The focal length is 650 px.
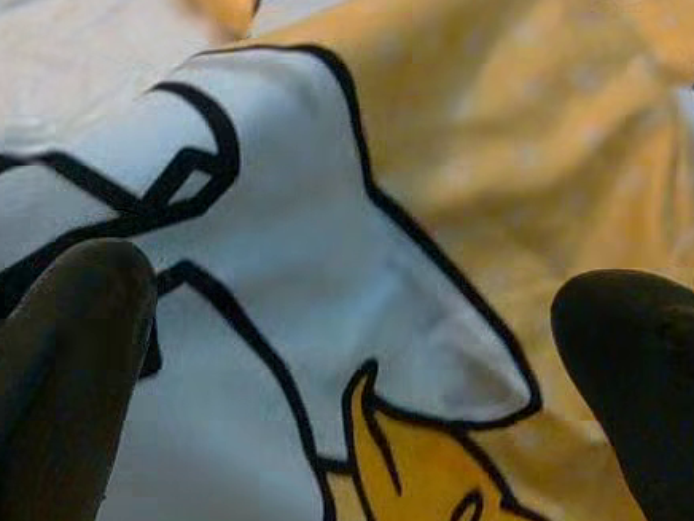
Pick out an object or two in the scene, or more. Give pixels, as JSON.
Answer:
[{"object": "hanging blanket", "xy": [343, 257]}]

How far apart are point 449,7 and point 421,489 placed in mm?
167

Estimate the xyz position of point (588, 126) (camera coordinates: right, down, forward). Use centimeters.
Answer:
(9.6, -5.4, 26.1)

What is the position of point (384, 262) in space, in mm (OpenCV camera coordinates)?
(13, 1, 224)

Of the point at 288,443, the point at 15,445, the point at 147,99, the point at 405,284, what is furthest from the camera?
the point at 405,284

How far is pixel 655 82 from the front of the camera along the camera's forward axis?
0.281 metres

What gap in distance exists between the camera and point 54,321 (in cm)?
7.5

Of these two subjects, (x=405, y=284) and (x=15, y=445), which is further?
(x=405, y=284)

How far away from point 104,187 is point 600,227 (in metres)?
0.195

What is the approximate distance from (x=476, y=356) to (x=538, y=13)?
138mm

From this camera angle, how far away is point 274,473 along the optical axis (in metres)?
0.190

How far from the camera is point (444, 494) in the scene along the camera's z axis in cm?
22.6

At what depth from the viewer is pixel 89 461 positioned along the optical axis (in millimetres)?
74

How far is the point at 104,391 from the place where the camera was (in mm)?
79

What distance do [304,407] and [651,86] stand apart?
20.1 cm

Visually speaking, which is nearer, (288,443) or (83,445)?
(83,445)

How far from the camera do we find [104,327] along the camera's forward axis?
0.270 ft

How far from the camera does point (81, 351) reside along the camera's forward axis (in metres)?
0.075
